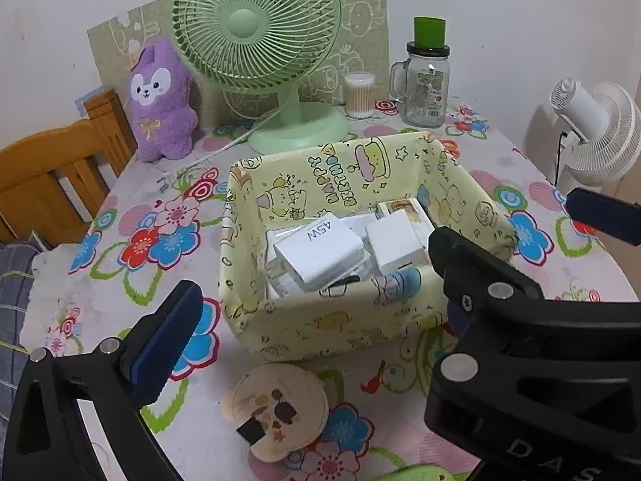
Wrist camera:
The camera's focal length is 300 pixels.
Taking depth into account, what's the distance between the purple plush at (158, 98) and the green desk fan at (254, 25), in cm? ~25.2 centimeters
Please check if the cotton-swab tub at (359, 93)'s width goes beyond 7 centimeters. no
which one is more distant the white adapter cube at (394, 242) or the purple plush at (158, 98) the purple plush
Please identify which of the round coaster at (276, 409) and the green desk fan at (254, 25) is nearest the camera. the round coaster
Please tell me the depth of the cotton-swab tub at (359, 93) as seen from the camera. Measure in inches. ~19.6 inches
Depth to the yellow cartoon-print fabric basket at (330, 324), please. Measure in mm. ~162 millimeters
